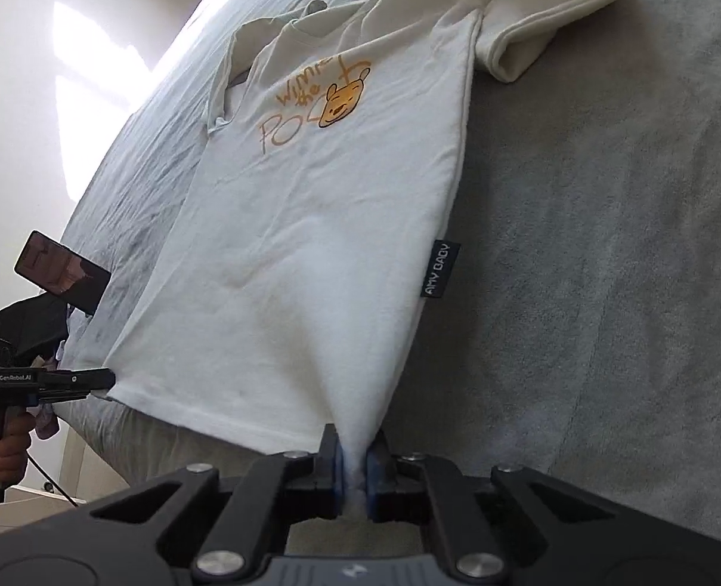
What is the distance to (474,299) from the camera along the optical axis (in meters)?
0.188

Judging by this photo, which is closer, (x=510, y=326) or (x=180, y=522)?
(x=180, y=522)

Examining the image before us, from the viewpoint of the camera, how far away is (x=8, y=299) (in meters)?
1.379

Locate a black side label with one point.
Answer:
[439,268]

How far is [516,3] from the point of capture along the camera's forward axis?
232 mm

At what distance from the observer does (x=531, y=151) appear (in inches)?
7.78

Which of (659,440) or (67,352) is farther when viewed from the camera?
(67,352)

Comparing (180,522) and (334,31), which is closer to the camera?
(180,522)

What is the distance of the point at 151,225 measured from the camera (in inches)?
20.96

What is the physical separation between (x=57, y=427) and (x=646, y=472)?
984 millimetres

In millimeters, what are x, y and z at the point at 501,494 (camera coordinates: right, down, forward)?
(29, 40, 80)

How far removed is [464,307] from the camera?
0.621 ft

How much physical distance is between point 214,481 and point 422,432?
0.365 feet

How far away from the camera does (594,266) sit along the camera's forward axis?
157 millimetres

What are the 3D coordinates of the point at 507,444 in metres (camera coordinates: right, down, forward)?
(0.055, 0.055, 0.152)

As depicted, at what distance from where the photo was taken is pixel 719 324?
11.5 centimetres

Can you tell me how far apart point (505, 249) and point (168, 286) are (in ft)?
0.932

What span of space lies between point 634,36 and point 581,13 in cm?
3.2

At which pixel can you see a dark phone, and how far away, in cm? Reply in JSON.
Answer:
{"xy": [62, 272], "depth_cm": 56.9}
